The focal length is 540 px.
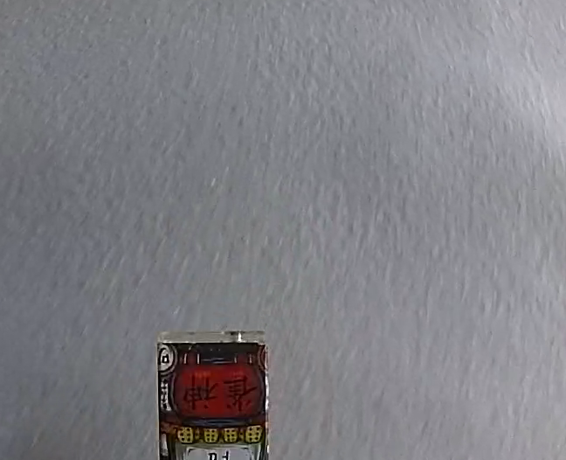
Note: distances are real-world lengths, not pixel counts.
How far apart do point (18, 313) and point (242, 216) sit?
0.258 feet

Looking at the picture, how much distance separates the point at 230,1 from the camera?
0.188m

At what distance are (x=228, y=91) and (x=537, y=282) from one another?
0.394 ft

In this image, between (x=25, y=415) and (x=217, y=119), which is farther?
(x=217, y=119)

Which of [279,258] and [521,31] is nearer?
[279,258]

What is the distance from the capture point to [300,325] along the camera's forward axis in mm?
162

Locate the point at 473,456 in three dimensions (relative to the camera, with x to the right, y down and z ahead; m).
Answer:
(0.063, 0.068, 0.155)

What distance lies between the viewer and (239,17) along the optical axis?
0.187m

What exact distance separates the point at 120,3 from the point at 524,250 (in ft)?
0.548

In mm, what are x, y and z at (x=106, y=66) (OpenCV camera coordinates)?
(-60, -61, 181)

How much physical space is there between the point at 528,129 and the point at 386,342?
9.6 centimetres

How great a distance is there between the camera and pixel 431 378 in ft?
0.526

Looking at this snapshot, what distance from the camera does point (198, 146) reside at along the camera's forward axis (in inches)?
6.85

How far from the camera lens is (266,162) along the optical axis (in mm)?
174

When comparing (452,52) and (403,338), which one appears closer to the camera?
(403,338)

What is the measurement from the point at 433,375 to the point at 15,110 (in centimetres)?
16.8

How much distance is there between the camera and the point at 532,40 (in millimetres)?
192

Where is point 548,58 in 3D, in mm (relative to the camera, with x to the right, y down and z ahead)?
(105, -75, 191)

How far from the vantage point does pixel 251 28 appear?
0.609 feet

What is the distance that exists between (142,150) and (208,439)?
4.03 inches

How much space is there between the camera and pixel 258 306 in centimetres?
16.3
